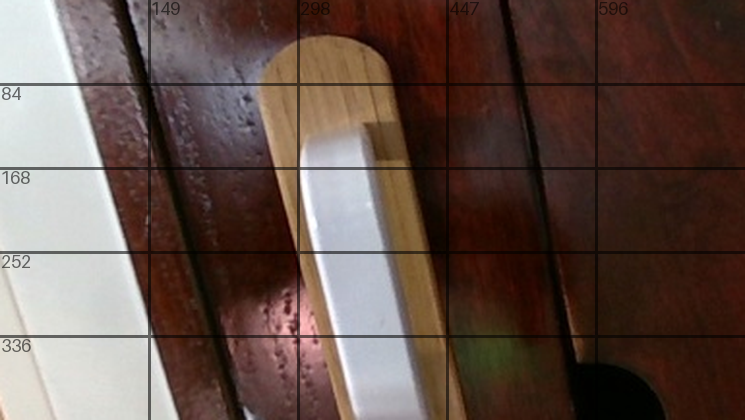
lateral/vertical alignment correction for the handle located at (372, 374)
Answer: Left by 0.0 inches / up by 0.6 inches
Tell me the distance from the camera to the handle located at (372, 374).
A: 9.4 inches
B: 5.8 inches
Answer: B
